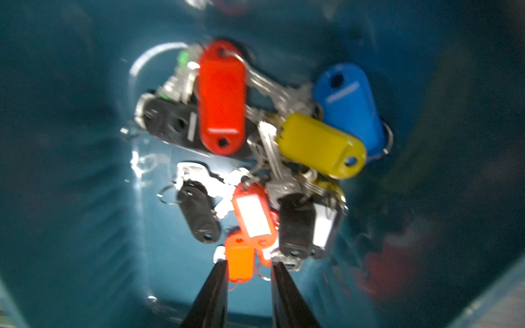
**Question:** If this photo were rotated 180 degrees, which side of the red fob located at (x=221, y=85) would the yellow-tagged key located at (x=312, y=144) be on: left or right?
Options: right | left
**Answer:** left

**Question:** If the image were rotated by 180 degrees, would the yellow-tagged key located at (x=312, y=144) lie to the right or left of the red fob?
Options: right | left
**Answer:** left

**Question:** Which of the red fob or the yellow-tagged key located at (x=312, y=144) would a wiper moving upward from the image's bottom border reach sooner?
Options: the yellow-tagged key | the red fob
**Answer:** the yellow-tagged key

